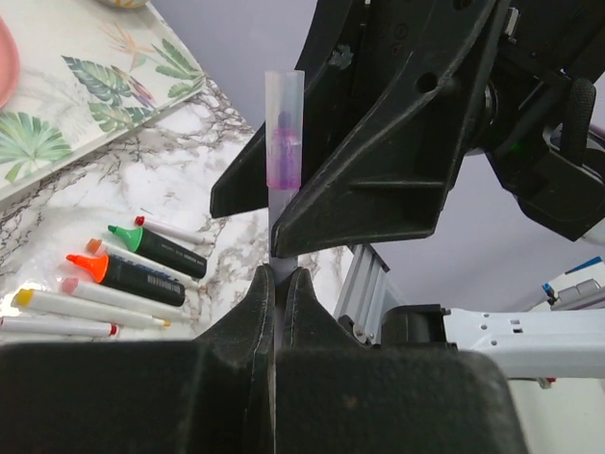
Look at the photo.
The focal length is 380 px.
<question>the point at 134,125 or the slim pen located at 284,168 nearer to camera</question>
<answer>From the camera's viewpoint, the closer of the point at 134,125 and the slim pen located at 284,168 is the slim pen located at 284,168.</answer>
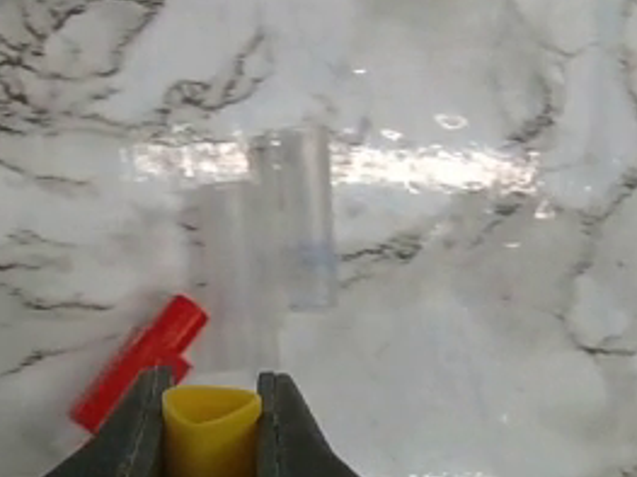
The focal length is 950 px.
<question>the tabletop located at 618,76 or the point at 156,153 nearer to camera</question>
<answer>From the camera's viewpoint, the closer of the tabletop located at 618,76 and the point at 156,153 is the point at 156,153.</answer>
